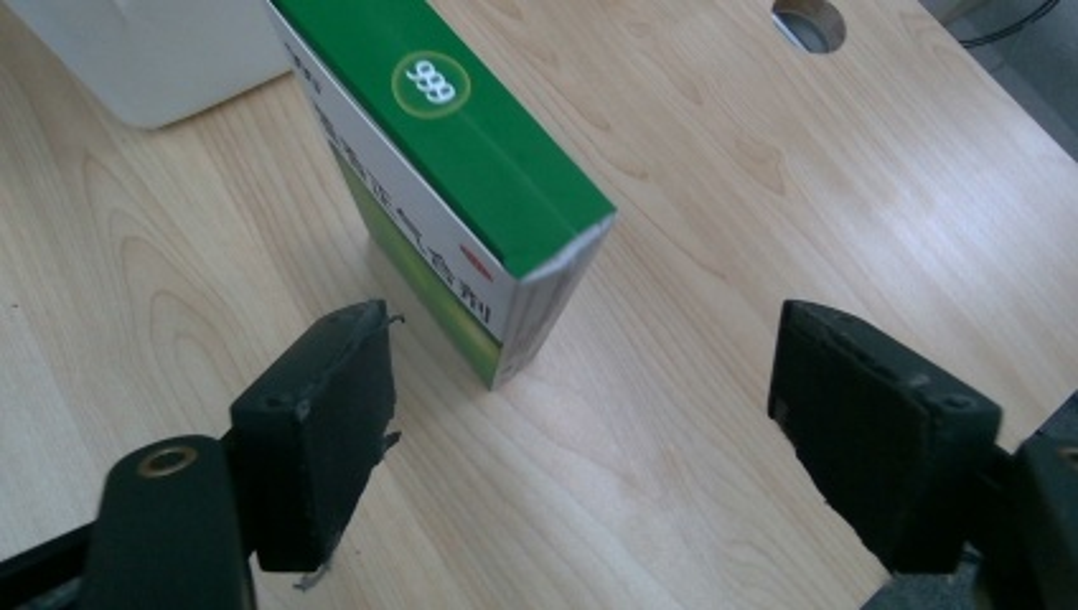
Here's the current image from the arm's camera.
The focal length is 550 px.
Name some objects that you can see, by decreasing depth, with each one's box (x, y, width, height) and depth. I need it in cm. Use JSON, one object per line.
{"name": "white plastic container", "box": [5, 0, 282, 127], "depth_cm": 25.9}
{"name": "green medicine box", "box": [267, 0, 348, 386], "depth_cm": 10.8}

